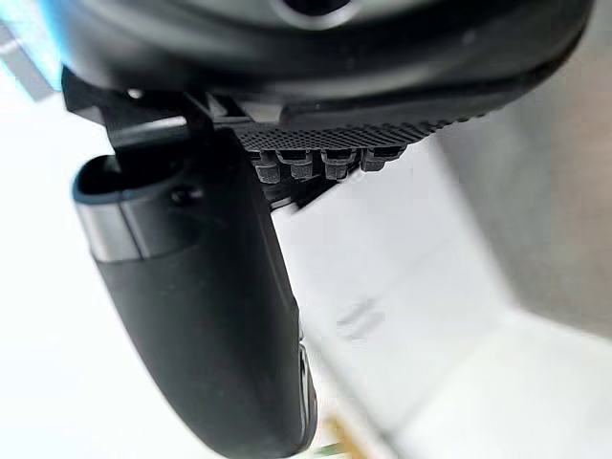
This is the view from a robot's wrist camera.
depth to pixel (252,200) (cm): 6.0
pixel (316,41) depth (from camera) (cm): 4.2
farther object (pixel (335,298) | pixel (405,31)): pixel (335,298)
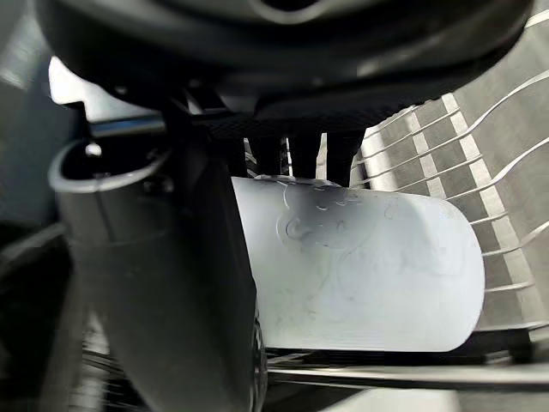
depth to pixel (431,70) (cm): 4.7
pixel (237,268) depth (from camera) (cm): 6.5
farther object (pixel (499,379) | pixel (282,117)): pixel (499,379)
